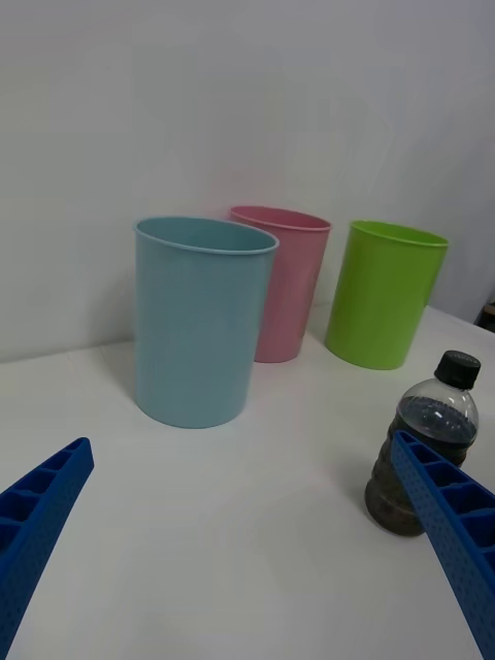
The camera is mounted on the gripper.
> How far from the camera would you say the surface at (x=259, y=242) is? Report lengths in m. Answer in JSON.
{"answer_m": 0.483}
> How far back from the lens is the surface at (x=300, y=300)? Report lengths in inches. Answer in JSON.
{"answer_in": 22.6}
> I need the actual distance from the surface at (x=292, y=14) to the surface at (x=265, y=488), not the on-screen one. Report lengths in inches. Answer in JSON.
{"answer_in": 23.9}
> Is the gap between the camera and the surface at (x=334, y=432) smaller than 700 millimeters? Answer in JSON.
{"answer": true}
